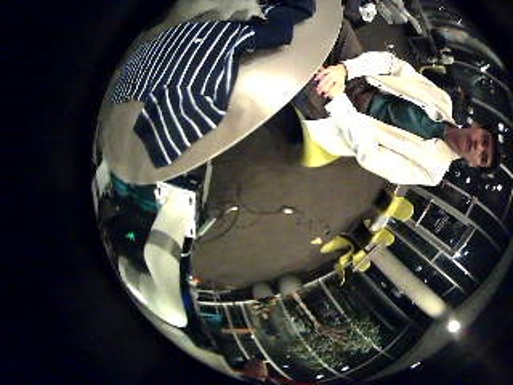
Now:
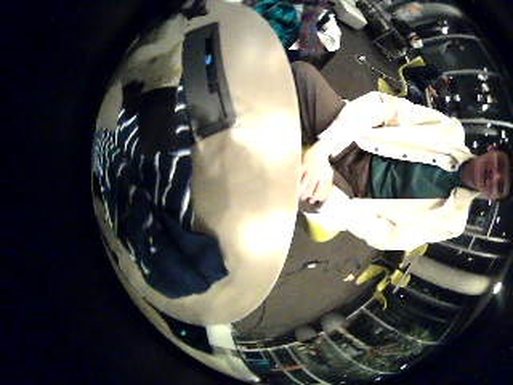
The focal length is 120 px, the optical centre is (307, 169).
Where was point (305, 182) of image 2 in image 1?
[325, 78]
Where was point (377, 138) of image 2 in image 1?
[382, 80]
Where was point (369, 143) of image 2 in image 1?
[375, 80]
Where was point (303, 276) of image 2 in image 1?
[277, 222]
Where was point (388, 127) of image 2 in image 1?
[392, 76]
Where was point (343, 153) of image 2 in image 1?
[354, 83]
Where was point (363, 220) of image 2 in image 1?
[360, 122]
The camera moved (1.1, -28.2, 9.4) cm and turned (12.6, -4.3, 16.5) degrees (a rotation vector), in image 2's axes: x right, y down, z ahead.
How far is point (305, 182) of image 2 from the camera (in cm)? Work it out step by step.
In image 1: (325, 78)
Lens distortion: too large to triangulate
Estimated depth ≈ 32.5 cm
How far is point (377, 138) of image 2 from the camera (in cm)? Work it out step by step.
In image 1: (382, 80)
Lens distortion: too large to triangulate
Estimated depth ≈ 38.2 cm
